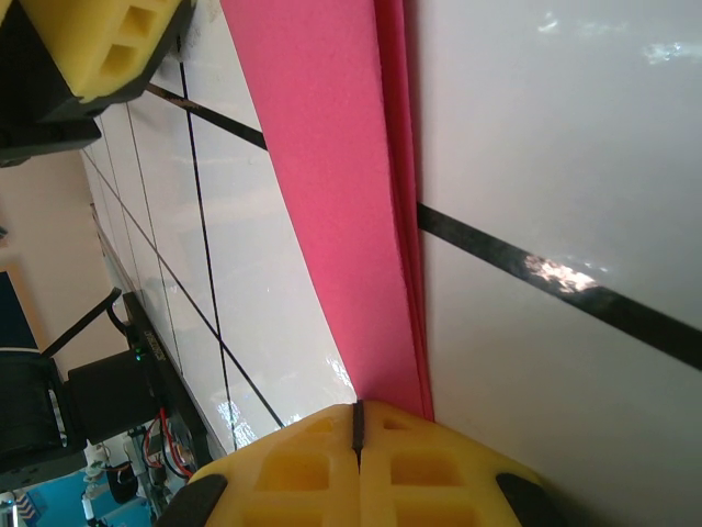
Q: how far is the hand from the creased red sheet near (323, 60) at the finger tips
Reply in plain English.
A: The creased red sheet near (323, 60) lies roughly 7.2cm from the fingertips.
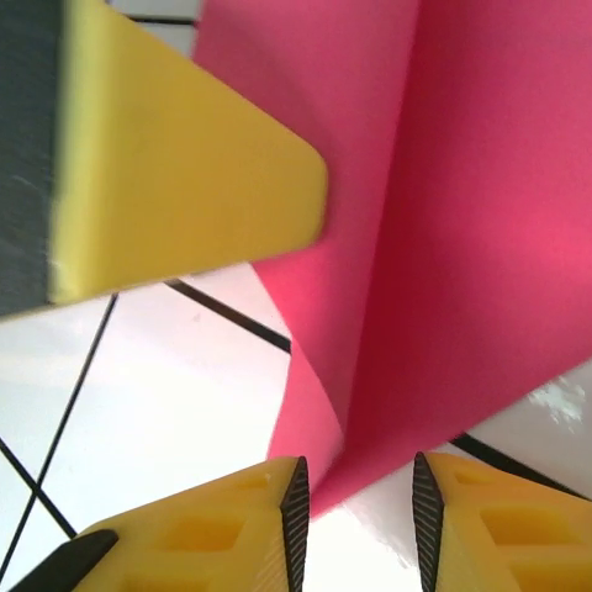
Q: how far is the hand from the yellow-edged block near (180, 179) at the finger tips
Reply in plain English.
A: The yellow-edged block near (180, 179) lies roughly 6.3cm from the fingertips.
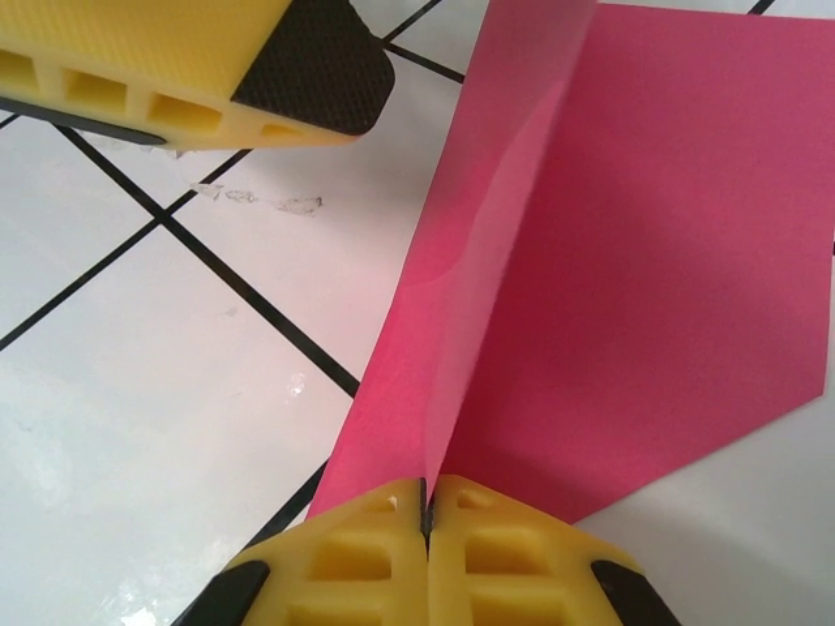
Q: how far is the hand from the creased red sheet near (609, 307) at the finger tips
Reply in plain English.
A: The creased red sheet near (609, 307) lies roughly 6.0cm from the fingertips.
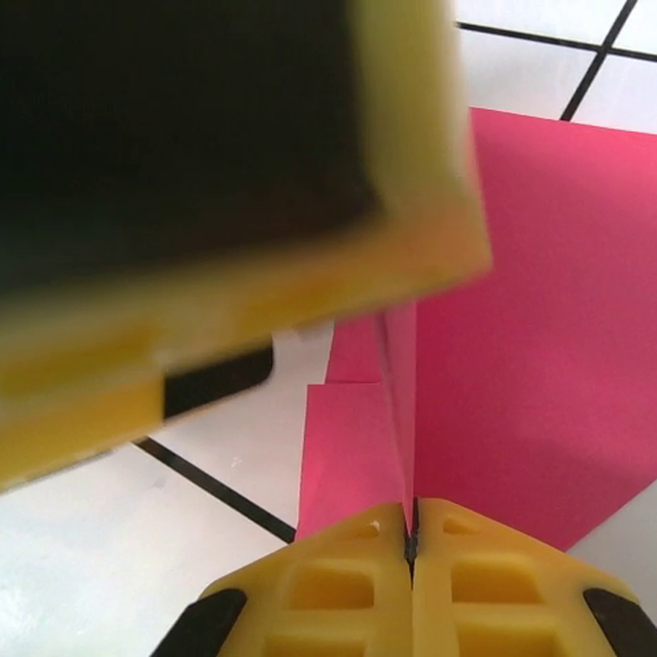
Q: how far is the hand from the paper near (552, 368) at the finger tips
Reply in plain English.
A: The paper near (552, 368) lies roughly 7.1cm from the fingertips.
